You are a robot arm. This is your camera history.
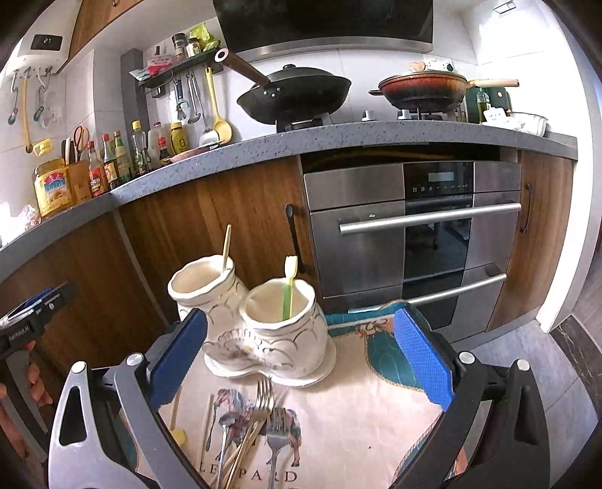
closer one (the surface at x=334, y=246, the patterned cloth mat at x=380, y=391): the patterned cloth mat at x=380, y=391
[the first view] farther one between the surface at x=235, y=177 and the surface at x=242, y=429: the surface at x=235, y=177
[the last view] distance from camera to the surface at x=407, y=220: 41.0cm
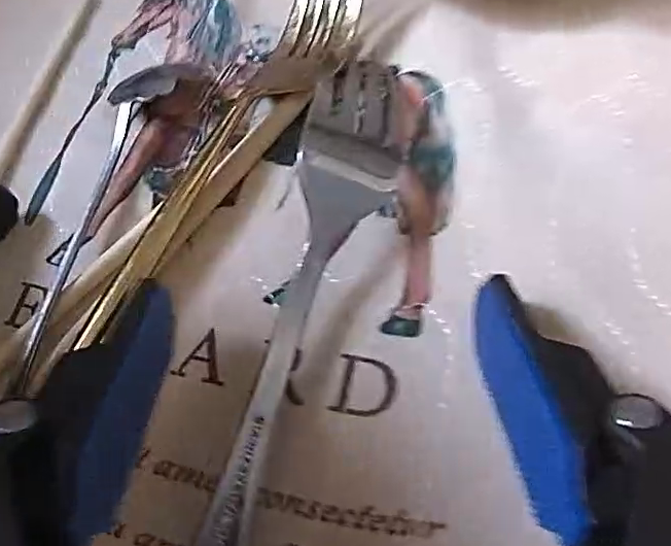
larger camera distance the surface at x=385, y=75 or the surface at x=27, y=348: the surface at x=385, y=75
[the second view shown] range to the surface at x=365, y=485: 12.1cm
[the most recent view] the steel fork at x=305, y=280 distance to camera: 14.4cm
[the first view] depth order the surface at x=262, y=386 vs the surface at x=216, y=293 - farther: the surface at x=262, y=386
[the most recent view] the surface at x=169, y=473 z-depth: 12.6cm
